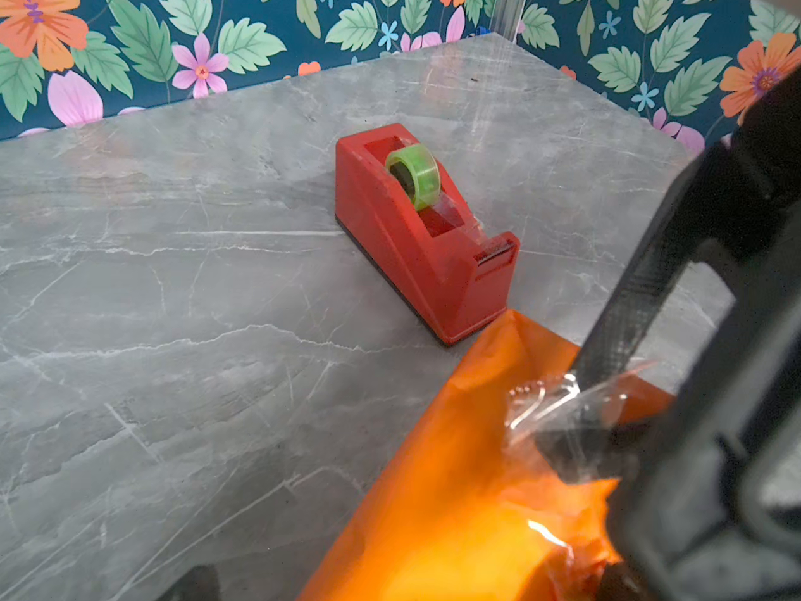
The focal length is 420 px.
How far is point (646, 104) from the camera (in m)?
0.568
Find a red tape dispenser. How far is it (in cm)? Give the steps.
Location: (403, 212)
Endpoints: (376, 265), (459, 192)
Size in the image = sqrt((459 - 376)^2 + (265 - 192)^2) = 111 px
Real size ≈ 7.6 cm
Depth = focal length * real size / size in the image = 420 * 7.6 / 111 = 28.8 cm
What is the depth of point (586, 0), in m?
0.576
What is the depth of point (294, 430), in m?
0.246
